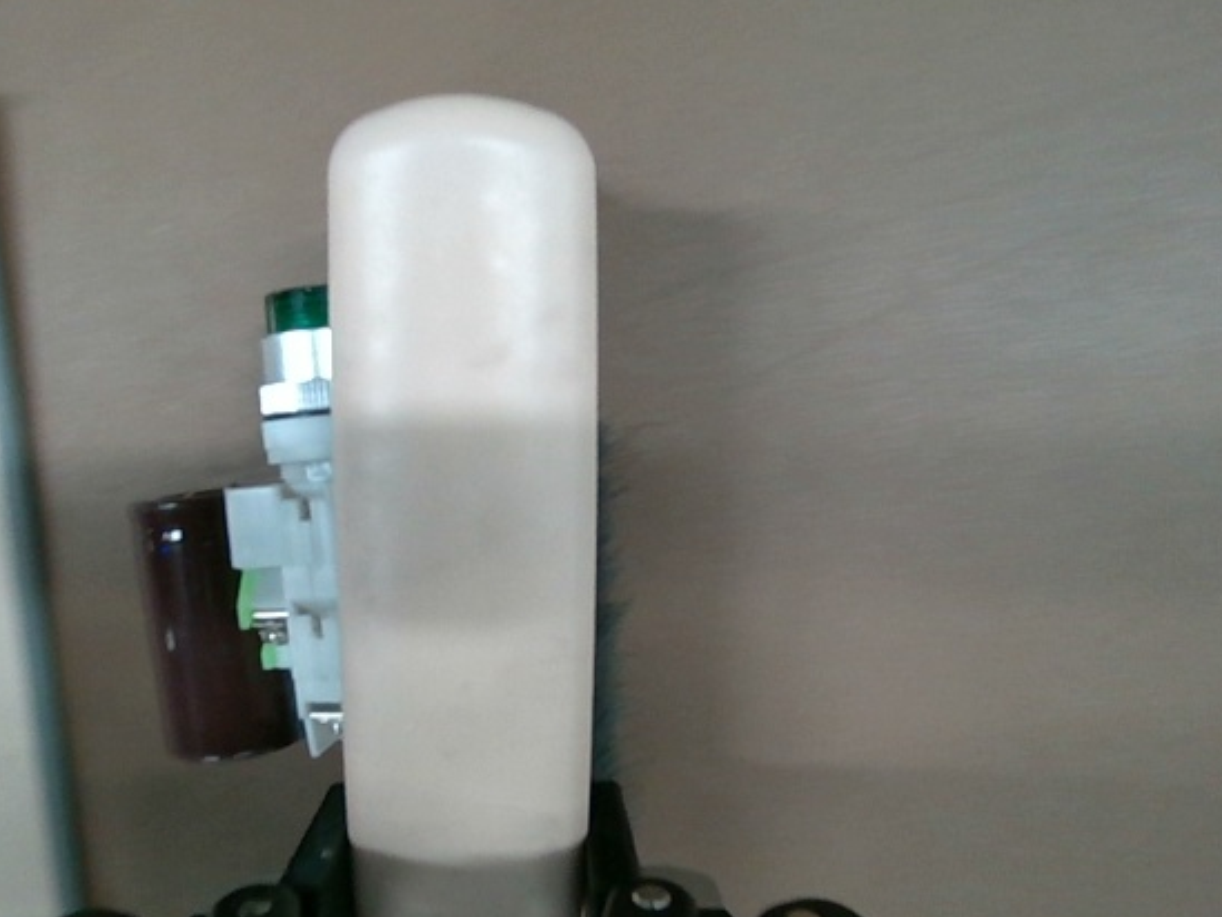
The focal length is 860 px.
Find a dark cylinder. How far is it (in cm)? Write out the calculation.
Location: (225, 708)
Endpoints: (194, 492), (236, 758)
Span in pixels = sqrt((236 - 194)**2 + (758 - 492)**2) = 269 px
Actual span ~ 4.9 cm
Depth = focal length * actual span / span in pixels = 860 * 4.9 / 269 = 15.7 cm
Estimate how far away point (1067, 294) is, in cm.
14.6
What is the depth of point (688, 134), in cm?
15.2
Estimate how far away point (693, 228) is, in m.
0.155
